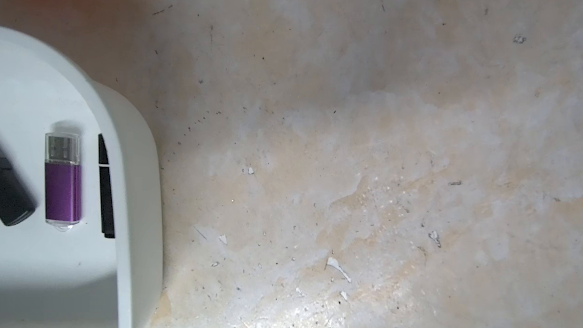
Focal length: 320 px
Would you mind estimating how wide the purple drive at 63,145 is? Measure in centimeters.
2.0 centimeters
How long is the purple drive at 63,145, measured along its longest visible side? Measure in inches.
2.1 inches
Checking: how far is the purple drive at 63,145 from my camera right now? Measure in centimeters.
18.1 centimeters
